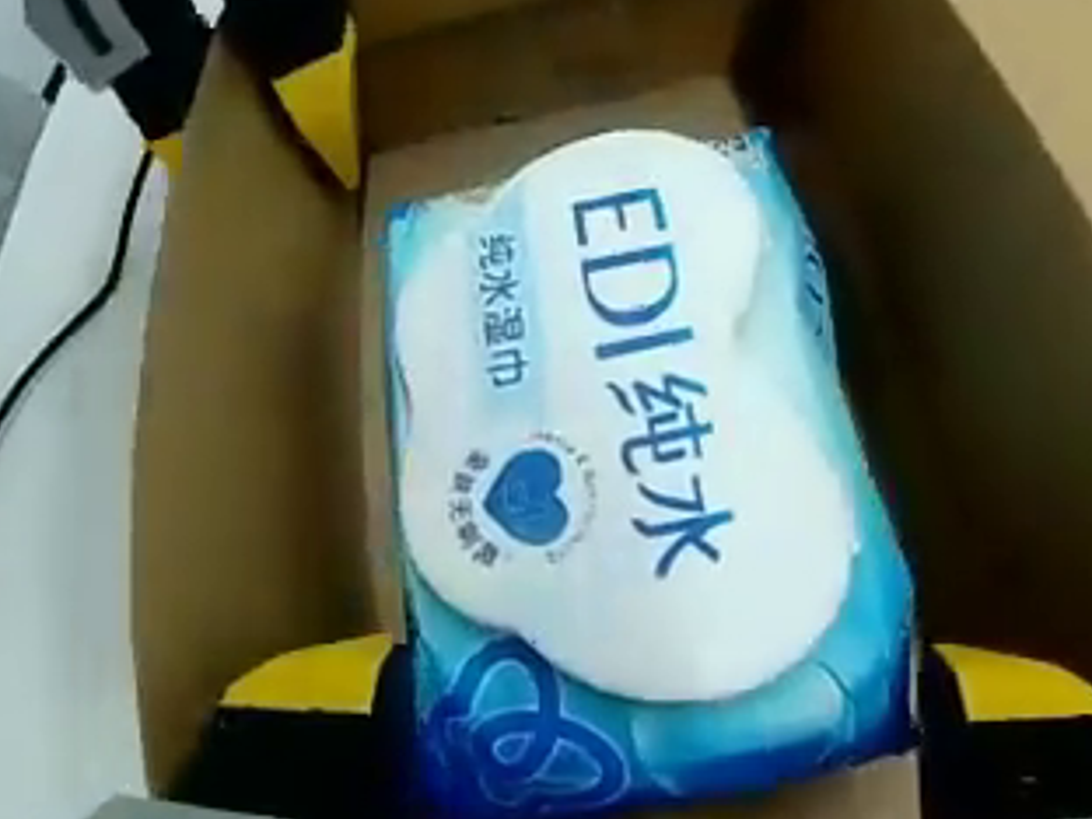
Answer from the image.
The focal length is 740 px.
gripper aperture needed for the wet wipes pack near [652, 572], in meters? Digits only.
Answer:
0.078
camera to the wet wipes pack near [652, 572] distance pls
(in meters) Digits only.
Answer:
0.107
